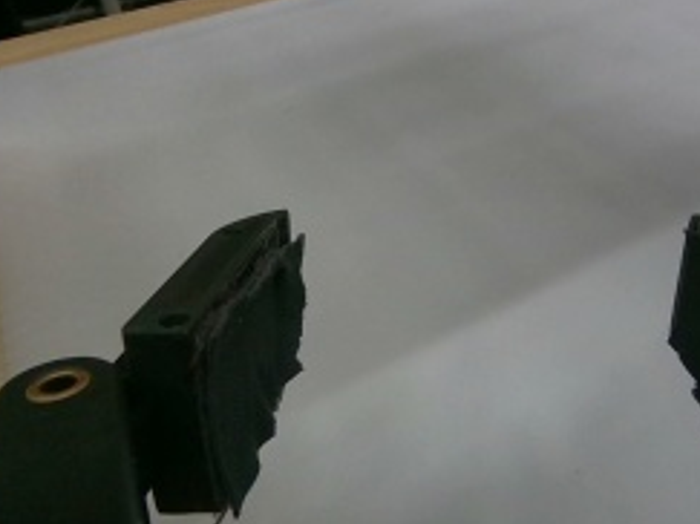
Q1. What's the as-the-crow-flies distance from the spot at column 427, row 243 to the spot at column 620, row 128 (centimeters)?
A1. The spot at column 427, row 243 and the spot at column 620, row 128 are 12.9 cm apart.

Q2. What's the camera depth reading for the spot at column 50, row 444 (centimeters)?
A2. The spot at column 50, row 444 appears at a camera distance of 6.4 cm.

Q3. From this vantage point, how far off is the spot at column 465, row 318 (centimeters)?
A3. The spot at column 465, row 318 lies at roughly 22.6 cm from the camera.

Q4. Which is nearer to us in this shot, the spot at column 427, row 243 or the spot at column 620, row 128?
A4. Of the spot at column 427, row 243 and the spot at column 620, row 128, the one in front from the camera's view is the spot at column 427, row 243.

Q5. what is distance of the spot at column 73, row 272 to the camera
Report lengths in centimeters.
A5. The spot at column 73, row 272 appears at a camera distance of 26.7 cm.

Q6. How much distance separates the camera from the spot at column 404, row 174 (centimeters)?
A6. The distance from the camera to the spot at column 404, row 174 is 29.2 cm.

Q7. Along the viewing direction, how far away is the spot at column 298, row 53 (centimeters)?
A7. The camera sees the spot at column 298, row 53 at a depth of 39.0 cm.

